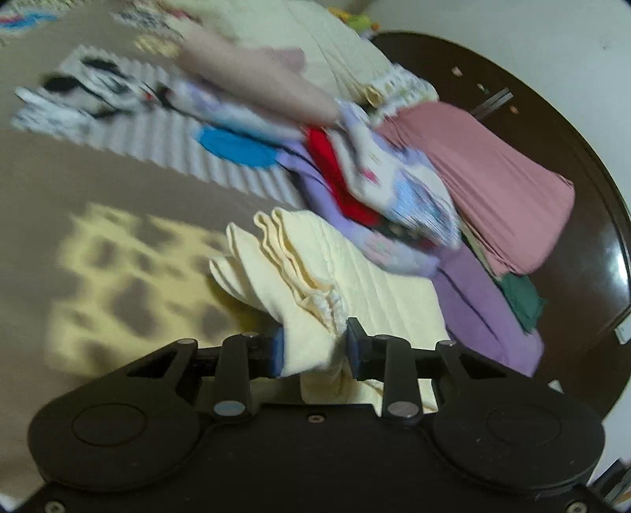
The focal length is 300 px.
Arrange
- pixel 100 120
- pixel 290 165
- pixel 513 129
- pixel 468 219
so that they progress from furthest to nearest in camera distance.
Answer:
pixel 513 129, pixel 468 219, pixel 290 165, pixel 100 120

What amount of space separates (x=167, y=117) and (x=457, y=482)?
397 mm

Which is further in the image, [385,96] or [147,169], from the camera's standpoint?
[385,96]

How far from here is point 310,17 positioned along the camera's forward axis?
650mm

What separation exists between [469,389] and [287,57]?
734 millimetres

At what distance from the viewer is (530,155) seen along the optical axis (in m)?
0.644

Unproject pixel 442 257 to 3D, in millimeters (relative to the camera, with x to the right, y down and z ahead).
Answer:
(197, 6, 435)

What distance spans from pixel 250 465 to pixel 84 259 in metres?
0.176

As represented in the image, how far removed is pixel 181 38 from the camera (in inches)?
21.33

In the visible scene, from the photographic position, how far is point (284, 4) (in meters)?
0.631

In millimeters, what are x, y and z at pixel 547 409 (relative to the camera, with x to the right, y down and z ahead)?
(56, 37, 47)

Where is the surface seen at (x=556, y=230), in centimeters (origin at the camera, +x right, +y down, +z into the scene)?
(54.8, -5.4, 50.9)

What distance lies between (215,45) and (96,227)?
24.6 cm

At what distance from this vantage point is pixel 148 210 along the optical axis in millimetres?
207

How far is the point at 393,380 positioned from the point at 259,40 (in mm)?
752

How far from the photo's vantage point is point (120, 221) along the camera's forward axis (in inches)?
7.18

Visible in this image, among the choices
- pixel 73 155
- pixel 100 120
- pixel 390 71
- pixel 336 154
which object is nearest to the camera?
pixel 73 155

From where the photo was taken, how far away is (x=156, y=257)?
187mm

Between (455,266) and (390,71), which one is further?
(390,71)

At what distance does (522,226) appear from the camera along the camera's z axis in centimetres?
51.7

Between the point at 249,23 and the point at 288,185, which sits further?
the point at 249,23

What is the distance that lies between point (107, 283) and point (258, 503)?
0.170 metres

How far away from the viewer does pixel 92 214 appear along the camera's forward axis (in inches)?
6.63
